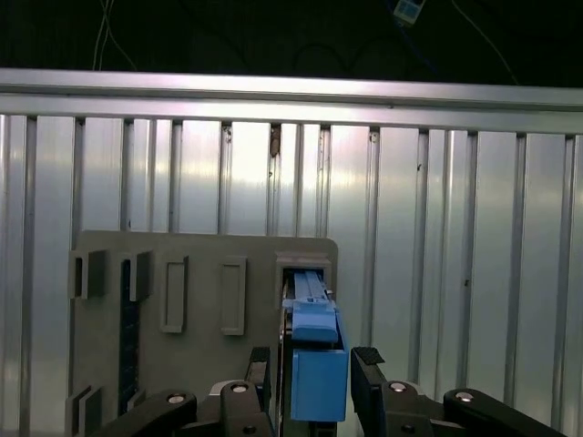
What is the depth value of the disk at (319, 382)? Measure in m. ~0.134 metres
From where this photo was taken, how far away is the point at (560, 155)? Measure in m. ~0.293 metres
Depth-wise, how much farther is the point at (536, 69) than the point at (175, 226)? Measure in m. ~0.799 metres
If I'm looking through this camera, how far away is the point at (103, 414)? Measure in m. ~0.286 metres
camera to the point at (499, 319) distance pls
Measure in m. ~0.295 metres
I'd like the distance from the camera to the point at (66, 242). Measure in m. ~0.295 metres
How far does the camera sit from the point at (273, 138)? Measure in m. ~0.297 metres
